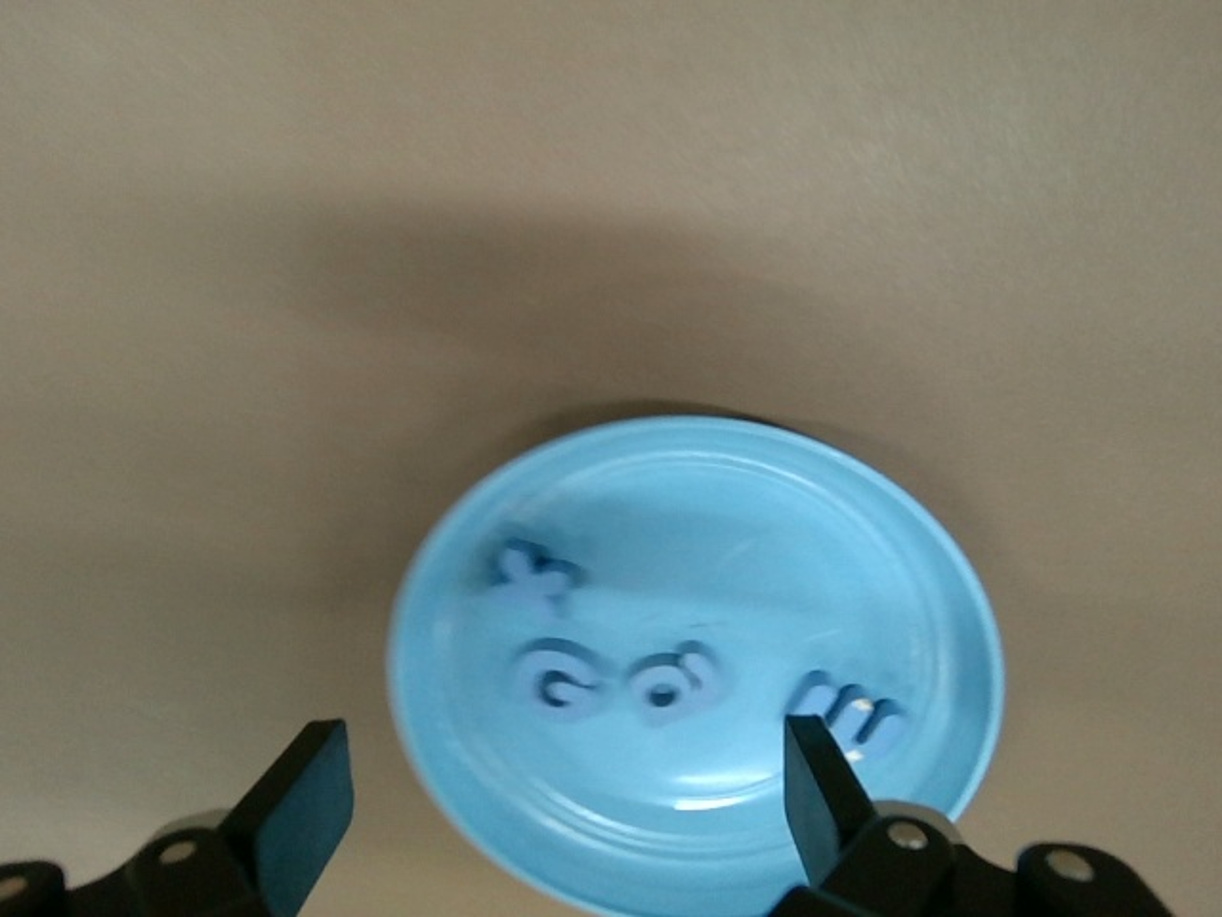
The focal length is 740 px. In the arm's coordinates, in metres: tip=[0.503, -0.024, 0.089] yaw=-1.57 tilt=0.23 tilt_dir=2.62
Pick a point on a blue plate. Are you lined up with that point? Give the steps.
Blue plate: pixel (655, 587)
Where the gripper would land: (611, 555)
Gap right in the picture: about 0.015 m
Gap up in the picture: about -0.012 m
Picture right, in the arm's axes = (cos(yaw), sin(yaw)) = (cos(-1.57), sin(-1.57)) = (0.001, -1.000)
Picture up, in the arm's axes = (-sin(yaw), cos(yaw)) = (1.000, 0.001)
Move = gap right * picture right + gap up * picture up = 0.015 * (0.001, -1.000) + (-0.012) * (1.000, 0.001) = (-0.012, -0.015) m
New position = tip + move = (0.503, -0.024) + (-0.012, -0.015) = (0.491, -0.039) m
Distance to move = sqrt((-0.012)^2 + (-0.015)^2) = 0.019 m
Lined up (within 0.02 m)? 0.019 < 0.02, so yes
